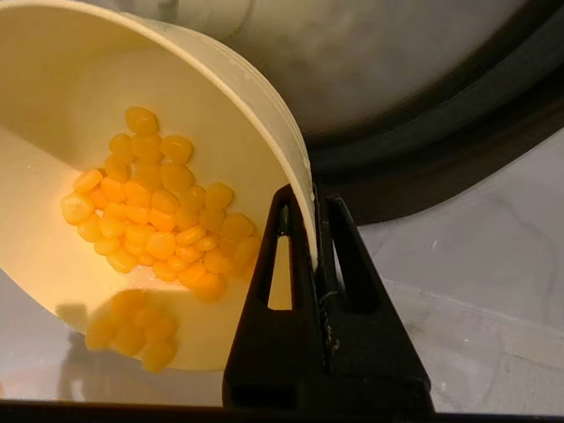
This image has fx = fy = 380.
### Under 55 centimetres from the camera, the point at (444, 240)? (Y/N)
Y

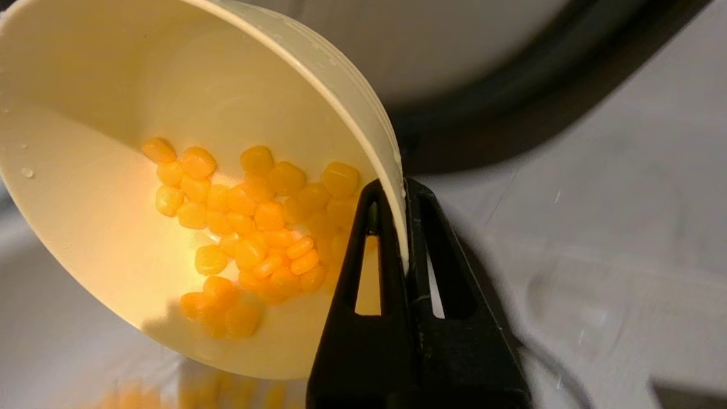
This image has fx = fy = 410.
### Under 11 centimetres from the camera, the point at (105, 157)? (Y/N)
N

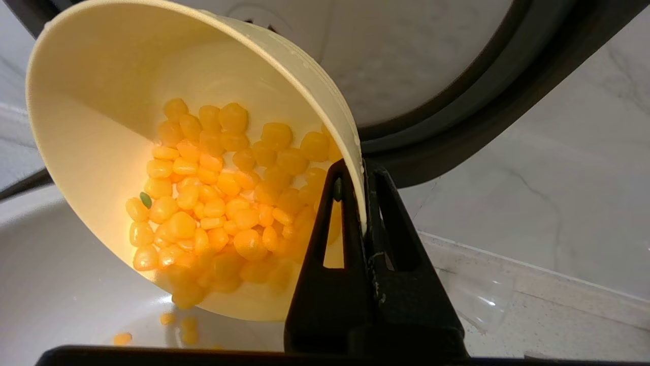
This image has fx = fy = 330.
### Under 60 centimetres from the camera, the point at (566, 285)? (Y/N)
Y

